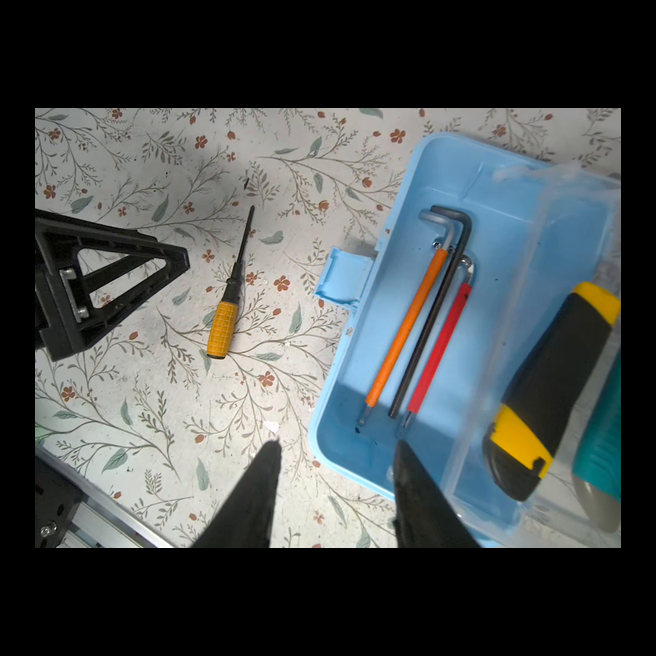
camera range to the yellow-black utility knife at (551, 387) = 7.1 in
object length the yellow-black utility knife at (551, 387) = 5.5 in
